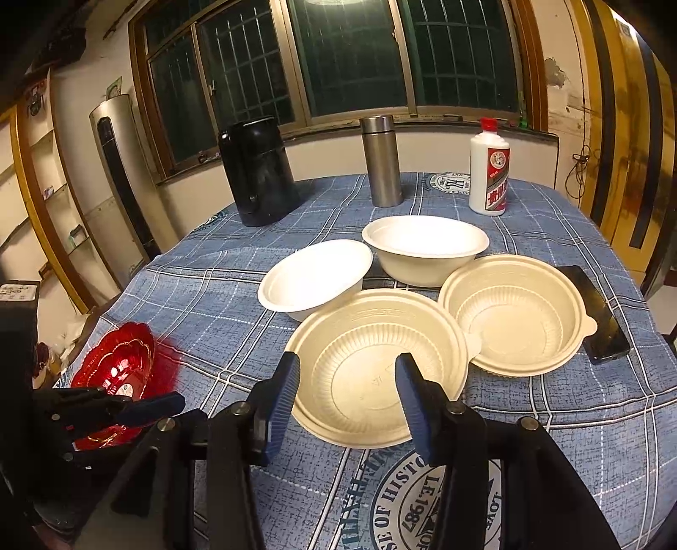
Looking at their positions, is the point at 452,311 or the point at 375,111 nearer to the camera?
the point at 452,311

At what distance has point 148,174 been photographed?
4.900 feet

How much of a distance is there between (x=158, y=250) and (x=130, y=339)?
192.4 centimetres

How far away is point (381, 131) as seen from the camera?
0.414 meters

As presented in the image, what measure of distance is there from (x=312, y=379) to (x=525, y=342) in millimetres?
212

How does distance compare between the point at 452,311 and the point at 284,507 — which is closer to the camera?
the point at 284,507

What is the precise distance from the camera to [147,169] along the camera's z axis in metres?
1.469

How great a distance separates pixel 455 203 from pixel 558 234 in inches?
8.65

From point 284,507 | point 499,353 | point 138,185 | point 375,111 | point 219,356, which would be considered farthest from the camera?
point 138,185

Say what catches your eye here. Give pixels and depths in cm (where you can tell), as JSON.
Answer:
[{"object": "black jug", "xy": [258, 169], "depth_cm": 48.0}, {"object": "dark phone", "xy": [597, 313]}, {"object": "white bottle", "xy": [489, 169], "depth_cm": 37.0}, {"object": "steel flask", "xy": [381, 161], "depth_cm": 44.5}]

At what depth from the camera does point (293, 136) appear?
122.2cm

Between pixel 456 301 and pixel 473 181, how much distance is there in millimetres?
298

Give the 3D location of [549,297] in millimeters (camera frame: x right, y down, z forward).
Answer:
(220, 8, 217)

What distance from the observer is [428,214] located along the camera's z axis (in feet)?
1.489

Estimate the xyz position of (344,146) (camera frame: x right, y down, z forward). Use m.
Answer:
(-0.003, -0.740, 1.198)

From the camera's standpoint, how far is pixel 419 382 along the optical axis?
0.296 feet

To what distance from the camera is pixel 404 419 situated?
7.45 inches

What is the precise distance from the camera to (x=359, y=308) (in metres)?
0.252
